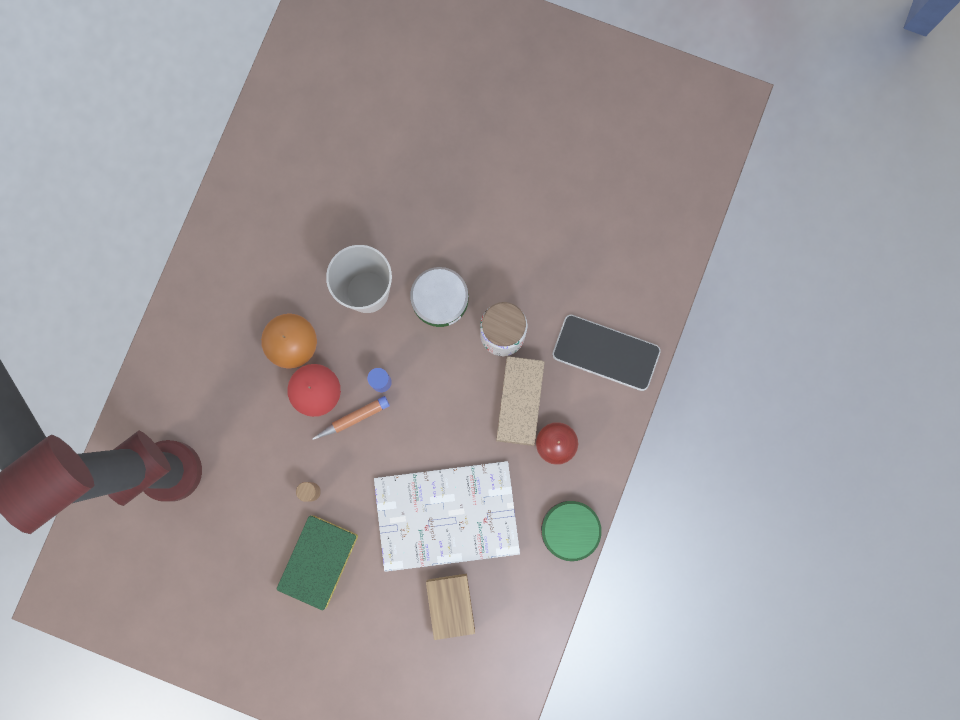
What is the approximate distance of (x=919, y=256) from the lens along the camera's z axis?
232.9 cm

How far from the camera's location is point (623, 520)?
7.406ft

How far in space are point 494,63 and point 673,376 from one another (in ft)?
3.00

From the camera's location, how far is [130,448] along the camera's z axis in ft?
4.40

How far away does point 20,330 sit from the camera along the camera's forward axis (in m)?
2.31

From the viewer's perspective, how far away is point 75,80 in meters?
2.38

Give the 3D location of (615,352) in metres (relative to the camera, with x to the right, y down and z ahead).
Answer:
(0.200, -0.011, 1.567)

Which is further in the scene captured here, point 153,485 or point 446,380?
point 446,380

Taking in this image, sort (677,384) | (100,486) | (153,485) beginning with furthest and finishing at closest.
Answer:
(677,384)
(153,485)
(100,486)

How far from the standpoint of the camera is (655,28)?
239.6 centimetres

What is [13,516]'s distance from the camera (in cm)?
101.1

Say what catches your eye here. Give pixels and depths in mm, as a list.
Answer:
- phone (606,352): 1567 mm
- block (450,606): 1482 mm

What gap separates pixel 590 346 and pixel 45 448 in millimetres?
805

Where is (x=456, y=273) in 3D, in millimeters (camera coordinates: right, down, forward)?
(-34, -127, 1558)

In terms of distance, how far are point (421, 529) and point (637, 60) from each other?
78.3 centimetres

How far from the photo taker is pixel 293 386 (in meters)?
1.51

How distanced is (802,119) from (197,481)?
157.3cm

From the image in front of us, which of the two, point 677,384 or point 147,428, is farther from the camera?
point 677,384
